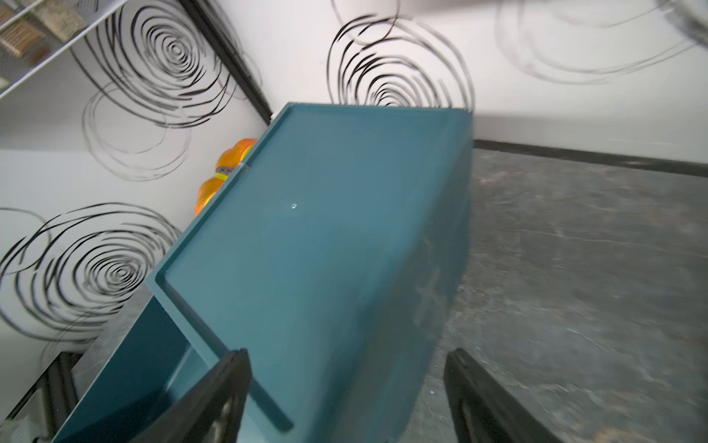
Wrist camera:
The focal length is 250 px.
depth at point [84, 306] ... 56.4 cm.
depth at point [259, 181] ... 21.3 cm.
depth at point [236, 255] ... 17.8 cm.
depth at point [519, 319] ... 28.1 cm.
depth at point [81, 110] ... 48.4 cm.
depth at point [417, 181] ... 15.0 cm.
